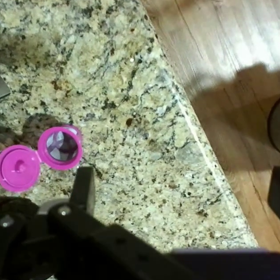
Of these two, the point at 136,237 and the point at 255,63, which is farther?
the point at 255,63

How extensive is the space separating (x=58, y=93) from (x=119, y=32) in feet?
0.349

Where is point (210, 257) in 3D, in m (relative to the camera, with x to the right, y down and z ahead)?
(0.020, 0.034, 0.095)

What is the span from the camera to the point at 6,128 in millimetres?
428

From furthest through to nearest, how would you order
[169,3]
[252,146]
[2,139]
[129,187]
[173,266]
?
1. [252,146]
2. [169,3]
3. [129,187]
4. [2,139]
5. [173,266]

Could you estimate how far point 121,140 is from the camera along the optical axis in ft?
1.410

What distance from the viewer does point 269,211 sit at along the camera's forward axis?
146.6 cm

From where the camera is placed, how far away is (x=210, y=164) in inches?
17.30

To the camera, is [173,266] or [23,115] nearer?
[173,266]

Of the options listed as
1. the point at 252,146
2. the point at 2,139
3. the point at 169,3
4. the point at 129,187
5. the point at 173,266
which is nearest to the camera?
the point at 173,266

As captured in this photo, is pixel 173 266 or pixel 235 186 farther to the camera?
pixel 235 186

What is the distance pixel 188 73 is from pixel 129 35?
923mm

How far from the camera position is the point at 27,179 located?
37.4 centimetres

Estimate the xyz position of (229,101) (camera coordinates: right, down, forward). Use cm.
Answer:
(35.0, -15.1, 131.1)

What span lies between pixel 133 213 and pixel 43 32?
0.269m

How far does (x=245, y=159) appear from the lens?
1388mm

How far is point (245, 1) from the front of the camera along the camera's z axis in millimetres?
1204

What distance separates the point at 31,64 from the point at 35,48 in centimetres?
1.9

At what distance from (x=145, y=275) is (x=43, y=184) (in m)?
0.402

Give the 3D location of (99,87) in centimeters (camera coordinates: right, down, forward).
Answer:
(-5.1, -6.6, 40.7)

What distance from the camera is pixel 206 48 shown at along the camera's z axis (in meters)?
1.249

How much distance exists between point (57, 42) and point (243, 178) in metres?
1.190

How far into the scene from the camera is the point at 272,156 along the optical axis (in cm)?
138.3
